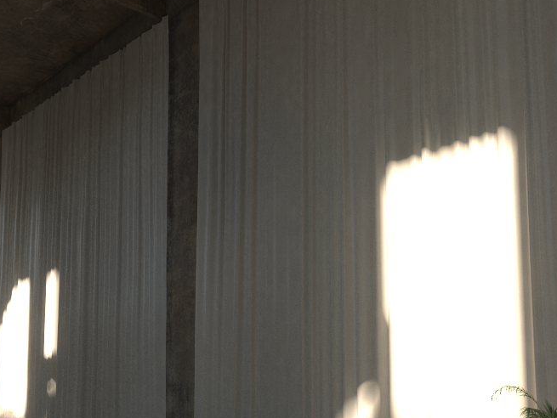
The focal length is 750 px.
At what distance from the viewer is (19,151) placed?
19.2 m

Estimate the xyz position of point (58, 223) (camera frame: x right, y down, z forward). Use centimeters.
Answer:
(-503, 33, 1699)

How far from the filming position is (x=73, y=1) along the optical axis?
15.6 m

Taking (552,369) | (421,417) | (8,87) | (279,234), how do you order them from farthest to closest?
(8,87) → (279,234) → (421,417) → (552,369)

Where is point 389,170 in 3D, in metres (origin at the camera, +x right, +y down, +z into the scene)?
(1.44, -0.48, 10.09)

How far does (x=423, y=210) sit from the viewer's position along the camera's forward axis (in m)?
9.54

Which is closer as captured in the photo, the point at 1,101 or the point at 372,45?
the point at 372,45

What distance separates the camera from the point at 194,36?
47.3 ft

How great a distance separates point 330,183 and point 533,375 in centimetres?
405

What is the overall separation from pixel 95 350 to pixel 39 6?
7.08 meters

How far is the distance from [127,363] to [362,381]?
5.85 meters

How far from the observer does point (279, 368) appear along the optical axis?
430 inches

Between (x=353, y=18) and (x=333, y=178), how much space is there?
2260mm

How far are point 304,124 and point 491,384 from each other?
4889mm

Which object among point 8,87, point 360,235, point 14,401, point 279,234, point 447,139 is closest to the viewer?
point 447,139

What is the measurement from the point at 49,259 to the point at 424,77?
1045 cm

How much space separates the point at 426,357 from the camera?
30.1 feet

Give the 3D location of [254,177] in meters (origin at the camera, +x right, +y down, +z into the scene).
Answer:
(-0.38, -0.48, 12.13)

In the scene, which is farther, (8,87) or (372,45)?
(8,87)

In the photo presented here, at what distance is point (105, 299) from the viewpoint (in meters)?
14.9

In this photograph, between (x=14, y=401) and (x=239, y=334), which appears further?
(x=14, y=401)

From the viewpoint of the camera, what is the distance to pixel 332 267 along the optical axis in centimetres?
1051

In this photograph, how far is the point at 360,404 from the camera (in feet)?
31.6
